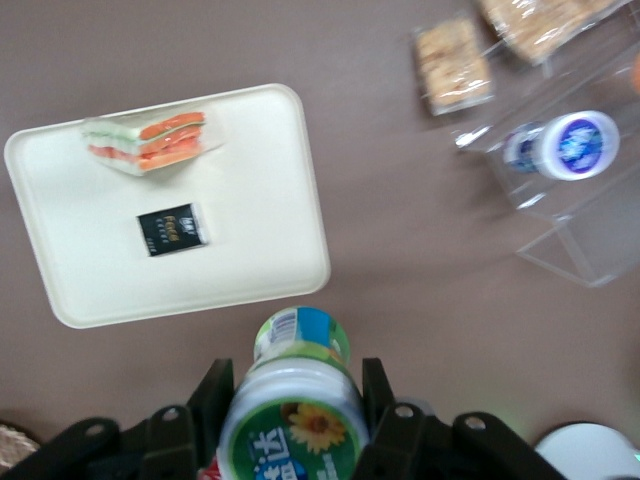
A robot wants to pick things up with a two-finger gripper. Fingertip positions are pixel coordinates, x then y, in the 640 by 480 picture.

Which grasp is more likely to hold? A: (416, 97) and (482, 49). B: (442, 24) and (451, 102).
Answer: A

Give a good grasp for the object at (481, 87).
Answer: [[412, 74], [485, 60]]

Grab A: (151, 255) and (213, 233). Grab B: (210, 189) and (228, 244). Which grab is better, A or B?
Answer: A

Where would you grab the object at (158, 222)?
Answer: [[167, 200], [184, 255]]

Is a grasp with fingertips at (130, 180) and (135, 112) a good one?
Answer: Yes

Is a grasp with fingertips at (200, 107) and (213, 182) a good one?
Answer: No

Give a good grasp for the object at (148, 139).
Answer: [[119, 109], [131, 186]]

